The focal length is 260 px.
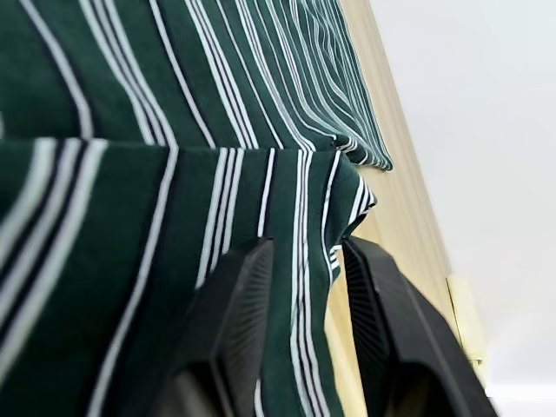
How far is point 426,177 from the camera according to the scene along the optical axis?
592mm

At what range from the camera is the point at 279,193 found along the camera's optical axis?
13.3cm

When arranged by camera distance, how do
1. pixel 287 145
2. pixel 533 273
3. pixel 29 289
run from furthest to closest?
pixel 533 273 → pixel 287 145 → pixel 29 289

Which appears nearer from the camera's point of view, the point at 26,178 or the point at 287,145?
the point at 26,178

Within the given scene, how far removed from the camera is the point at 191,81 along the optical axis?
0.391ft

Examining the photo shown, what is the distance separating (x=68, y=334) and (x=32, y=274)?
1.8 cm

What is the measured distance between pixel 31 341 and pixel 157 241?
1.54 inches

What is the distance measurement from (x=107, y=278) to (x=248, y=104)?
113 mm

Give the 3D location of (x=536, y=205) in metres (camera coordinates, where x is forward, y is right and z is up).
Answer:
(0.508, 0.496, 0.034)

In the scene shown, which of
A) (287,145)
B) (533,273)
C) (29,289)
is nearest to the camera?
(29,289)

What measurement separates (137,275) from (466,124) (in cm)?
65.2

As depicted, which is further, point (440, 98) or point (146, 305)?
point (440, 98)

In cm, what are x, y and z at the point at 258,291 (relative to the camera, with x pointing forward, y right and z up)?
(7.7, -0.7, -2.0)

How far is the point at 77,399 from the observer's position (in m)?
0.07

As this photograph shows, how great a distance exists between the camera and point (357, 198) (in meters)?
0.18

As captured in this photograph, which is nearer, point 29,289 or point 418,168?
point 29,289

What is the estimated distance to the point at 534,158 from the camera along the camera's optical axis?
1.620 feet

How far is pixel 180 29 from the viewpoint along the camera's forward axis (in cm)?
11.9

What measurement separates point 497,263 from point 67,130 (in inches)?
28.75

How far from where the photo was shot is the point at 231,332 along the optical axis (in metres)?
0.06

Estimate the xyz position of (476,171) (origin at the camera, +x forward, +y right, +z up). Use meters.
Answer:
(0.546, 0.404, 0.106)

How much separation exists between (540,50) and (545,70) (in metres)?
0.04

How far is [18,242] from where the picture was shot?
0.213 ft
